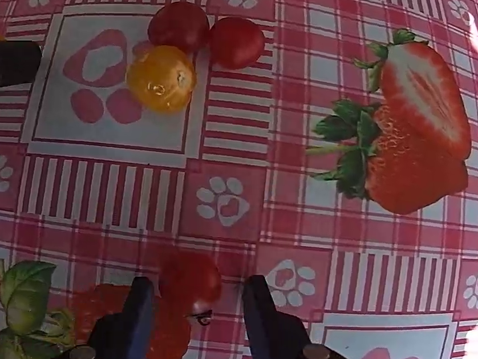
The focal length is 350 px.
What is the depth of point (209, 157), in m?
0.132
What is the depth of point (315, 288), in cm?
12.6
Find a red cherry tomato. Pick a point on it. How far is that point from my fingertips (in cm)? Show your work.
Where the fingertips would meet: at (199, 296), depth ~ 12.9 cm
Red cherry tomato: at (187, 277), depth ~ 11.3 cm
Ahead = object depth - fingertip depth = 11.3 - 12.9 = -1.6 cm
Right of the fingertips ~ -0.4 cm
Down from the fingertips ~ -1.1 cm
Distance = sqrt(ahead**2 + right**2 + down**2) = sqrt((-1.6)**2 + (-0.4)**2 + (-1.1)**2) = 2.0 cm
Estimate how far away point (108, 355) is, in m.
0.077
